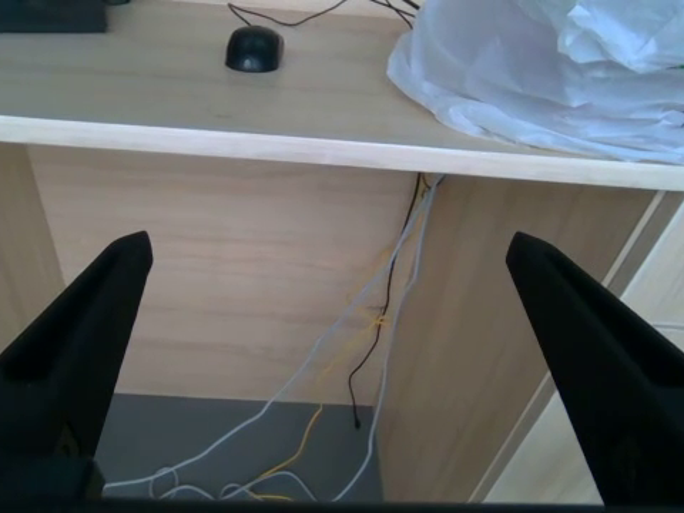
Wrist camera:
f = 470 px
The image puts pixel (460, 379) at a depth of 68.9cm.
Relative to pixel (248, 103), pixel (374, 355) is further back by 73.0cm.
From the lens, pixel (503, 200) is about 59.7cm away.
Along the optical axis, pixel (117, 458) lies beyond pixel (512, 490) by 42.9cm.
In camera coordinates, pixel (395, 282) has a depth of 94.6cm.
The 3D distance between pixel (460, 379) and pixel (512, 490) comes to 15.3cm.
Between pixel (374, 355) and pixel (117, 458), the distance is 65.6cm.
